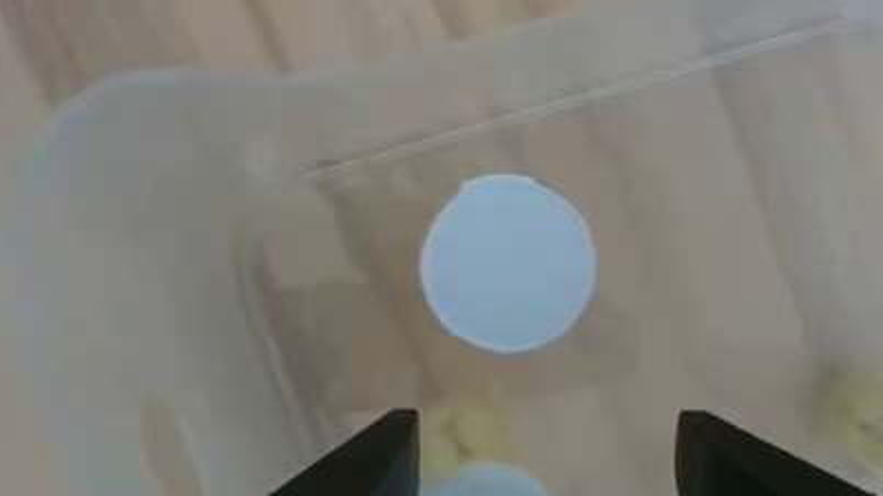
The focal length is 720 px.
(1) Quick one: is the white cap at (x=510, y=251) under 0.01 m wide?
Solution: No
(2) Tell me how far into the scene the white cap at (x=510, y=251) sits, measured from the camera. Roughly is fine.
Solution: Approx. 0.11 m
